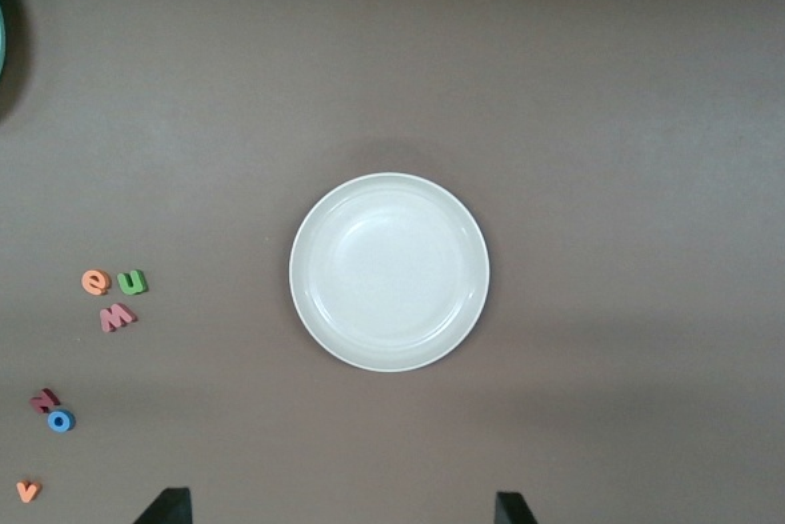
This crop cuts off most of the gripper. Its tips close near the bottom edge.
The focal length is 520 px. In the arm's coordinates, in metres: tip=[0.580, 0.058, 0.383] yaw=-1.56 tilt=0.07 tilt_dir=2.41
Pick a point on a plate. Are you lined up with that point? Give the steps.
Plate: pixel (388, 259)
Where the gripper would land: (384, 312)
Gap right in the image ≈ 0.005 m
Gap up in the image ≈ 0.055 m
Image right, in the arm's axes = (cos(yaw), sin(yaw)) = (cos(-1.56), sin(-1.56)) = (0.011, -1.000)
Image up, in the arm's axes = (-sin(yaw), cos(yaw)) = (1.000, 0.011)
Move = gap right × image right + gap up × image up = 0.005 × (0.011, -1.000) + 0.055 × (1.000, 0.011) = (0.055, -0.004) m
Target = tip + move = (0.580, 0.058) + (0.055, -0.004) = (0.635, 0.054) m
Length of the move = √(0.055² + (-0.004)²) = 0.055 m
Lined up (within 0.02 m)? 0.055 ≥ 0.02, so no
